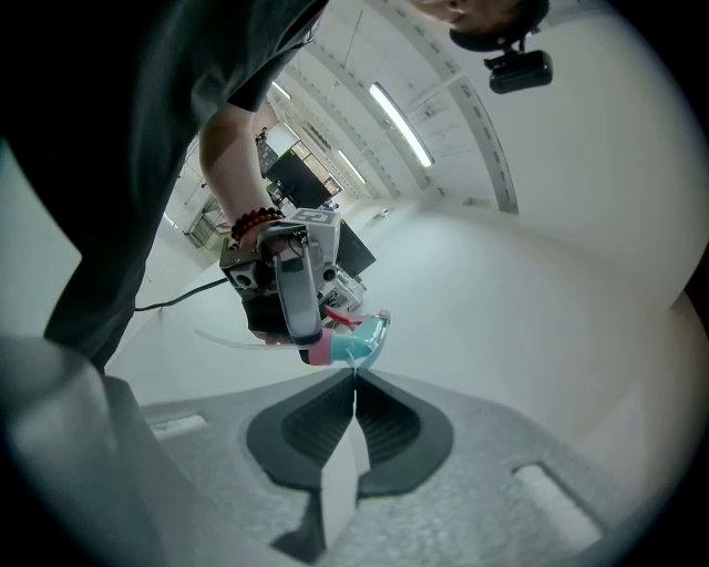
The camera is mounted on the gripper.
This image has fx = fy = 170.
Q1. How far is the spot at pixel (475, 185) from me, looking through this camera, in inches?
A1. 69.2

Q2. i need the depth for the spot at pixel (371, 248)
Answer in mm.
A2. 2788

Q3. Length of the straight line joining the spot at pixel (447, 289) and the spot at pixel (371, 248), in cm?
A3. 163.1

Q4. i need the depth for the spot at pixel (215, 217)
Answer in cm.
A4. 140.9

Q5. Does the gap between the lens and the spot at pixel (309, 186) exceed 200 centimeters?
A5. No.

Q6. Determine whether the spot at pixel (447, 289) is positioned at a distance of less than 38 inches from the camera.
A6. No.

